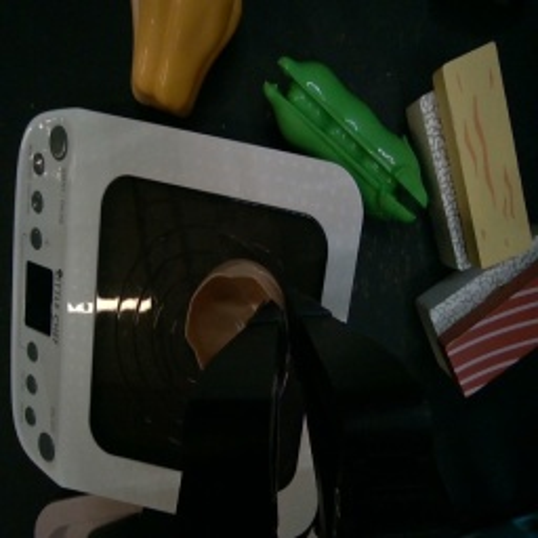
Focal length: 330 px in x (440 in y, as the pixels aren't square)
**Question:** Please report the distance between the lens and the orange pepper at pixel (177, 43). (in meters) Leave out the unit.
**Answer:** 0.157

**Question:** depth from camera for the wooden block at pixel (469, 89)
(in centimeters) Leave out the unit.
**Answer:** 15.8

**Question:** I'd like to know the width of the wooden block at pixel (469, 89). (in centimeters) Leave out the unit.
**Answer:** 3.0

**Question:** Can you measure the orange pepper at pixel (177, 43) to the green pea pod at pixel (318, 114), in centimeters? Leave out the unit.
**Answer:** 7.3

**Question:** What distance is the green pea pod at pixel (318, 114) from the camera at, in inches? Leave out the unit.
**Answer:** 6.6

